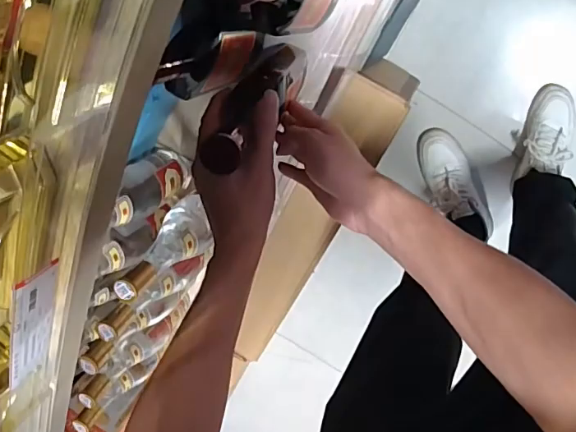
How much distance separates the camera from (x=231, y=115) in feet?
1.51

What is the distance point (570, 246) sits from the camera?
2.117 ft

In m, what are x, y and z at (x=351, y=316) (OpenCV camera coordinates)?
(0.167, 0.260, 1.306)

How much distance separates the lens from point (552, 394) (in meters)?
0.27

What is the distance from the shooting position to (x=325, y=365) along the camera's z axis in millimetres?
1391

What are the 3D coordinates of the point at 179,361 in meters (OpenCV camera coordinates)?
(-0.084, 0.112, 0.374)

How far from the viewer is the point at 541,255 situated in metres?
0.67

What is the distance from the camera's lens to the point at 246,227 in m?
0.43

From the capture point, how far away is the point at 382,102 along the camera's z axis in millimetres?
675

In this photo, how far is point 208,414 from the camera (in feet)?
1.25

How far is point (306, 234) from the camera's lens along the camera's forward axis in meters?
0.80

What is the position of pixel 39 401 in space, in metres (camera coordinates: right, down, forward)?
(-0.198, 0.142, 0.348)
